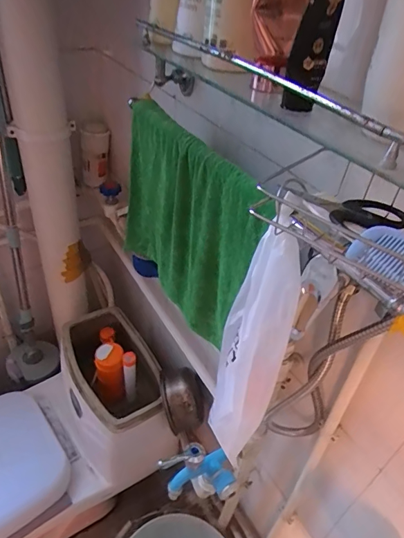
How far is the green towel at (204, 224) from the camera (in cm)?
60.8
